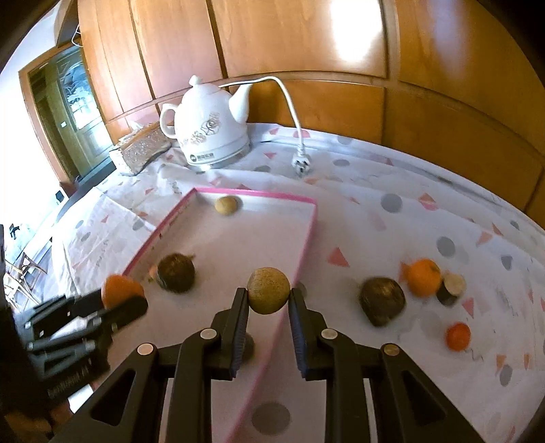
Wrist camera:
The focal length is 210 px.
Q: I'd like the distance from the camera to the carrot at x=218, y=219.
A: not in this picture
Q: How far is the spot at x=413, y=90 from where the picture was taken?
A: about 23 cm
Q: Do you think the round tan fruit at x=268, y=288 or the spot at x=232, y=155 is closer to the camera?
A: the round tan fruit at x=268, y=288
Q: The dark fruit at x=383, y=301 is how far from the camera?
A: about 16 cm
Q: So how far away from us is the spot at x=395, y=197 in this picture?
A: about 24 cm
